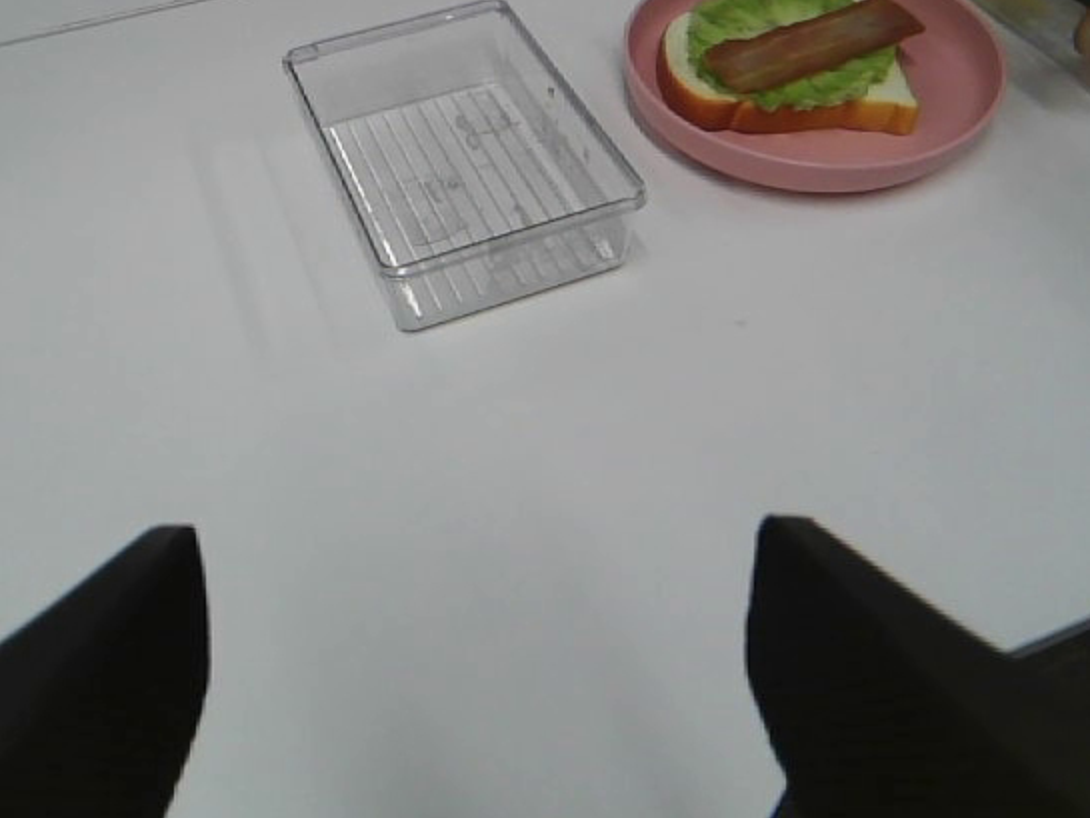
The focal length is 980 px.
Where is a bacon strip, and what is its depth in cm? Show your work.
Position in the image: (783, 55)
Edges: (717, 74), (910, 14)
Size in the image = √((910 − 717)² + (74 − 14)²) = 202 px
True size ≈ 12.0 cm
Depth = focal length × true size / size in the image = 980 × 12.0 / 202 = 58.2 cm
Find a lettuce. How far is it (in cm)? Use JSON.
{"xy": [751, 9], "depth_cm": 59.1}
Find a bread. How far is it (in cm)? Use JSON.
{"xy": [889, 105], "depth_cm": 53.8}
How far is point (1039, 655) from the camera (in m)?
0.38
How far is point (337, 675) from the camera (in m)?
0.36
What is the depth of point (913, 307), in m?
0.47
